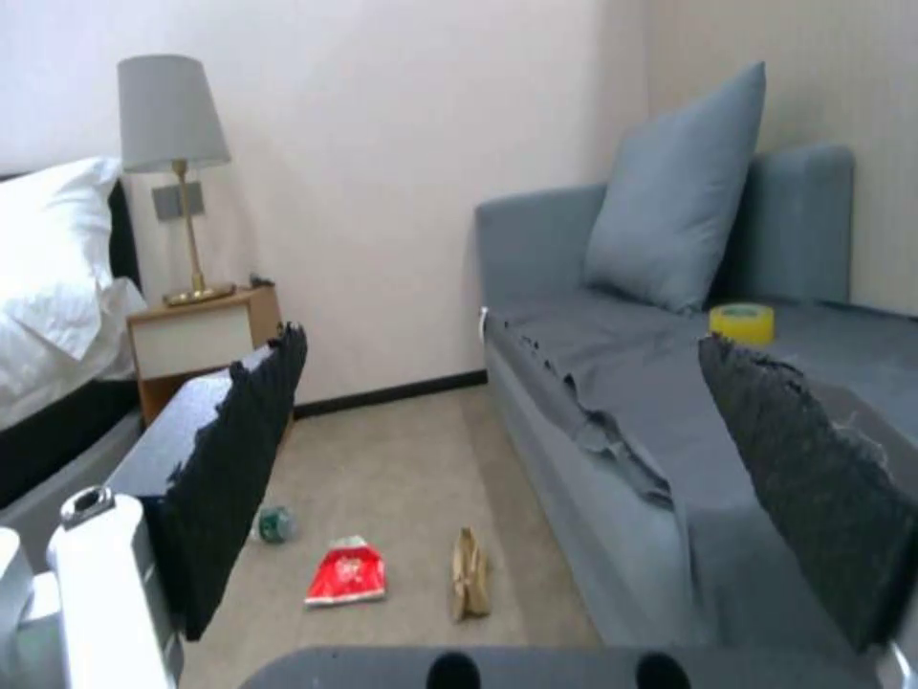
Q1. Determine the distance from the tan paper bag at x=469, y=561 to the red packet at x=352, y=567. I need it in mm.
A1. 252 millimetres

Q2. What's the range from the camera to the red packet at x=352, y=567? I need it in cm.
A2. 98.6 centimetres

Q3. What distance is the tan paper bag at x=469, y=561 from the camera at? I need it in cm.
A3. 95.8 centimetres

